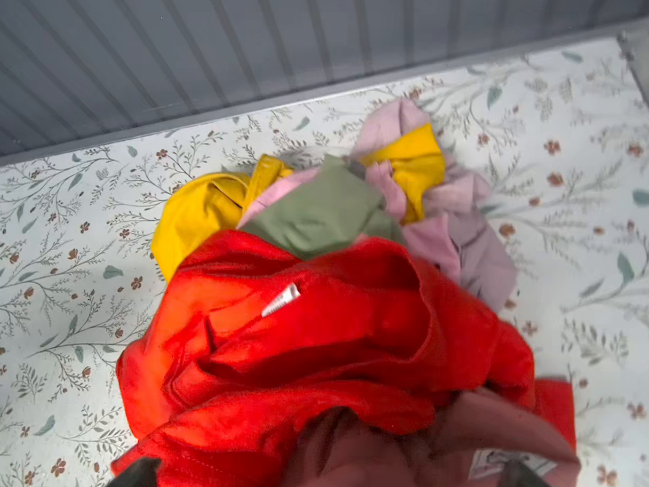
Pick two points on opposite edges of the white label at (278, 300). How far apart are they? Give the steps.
Actual span ≈ 2.9 cm
Opposite edges: (261, 312), (297, 288)
Span in pixels = √((297 − 261)² + (312 − 288)²) = 43 px
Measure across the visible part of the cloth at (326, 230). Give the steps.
Actual span ≈ 8.7 cm
Opposite edges: (296, 256), (376, 189)
Span in pixels = √((376 − 296)² + (256 − 189)²) = 104 px
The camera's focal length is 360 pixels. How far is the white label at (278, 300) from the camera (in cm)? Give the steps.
Distance = focal length × actual span ÷ span in pixels = 360 × 2.9 ÷ 43 = 24.3 cm
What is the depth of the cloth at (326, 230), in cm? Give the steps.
Distance = focal length × actual span ÷ span in pixels = 360 × 8.7 ÷ 104 = 30.1 cm
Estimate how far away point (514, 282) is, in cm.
34.1
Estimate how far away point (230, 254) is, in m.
0.28
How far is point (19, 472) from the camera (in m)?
0.39
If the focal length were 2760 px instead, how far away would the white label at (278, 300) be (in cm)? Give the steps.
Distance = focal length × actual span ÷ span in pixels = 2760 × 2.9 ÷ 43 = 186.1 cm
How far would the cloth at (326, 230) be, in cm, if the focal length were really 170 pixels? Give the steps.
Distance = focal length × actual span ÷ span in pixels = 170 × 8.7 ÷ 104 = 14.2 cm
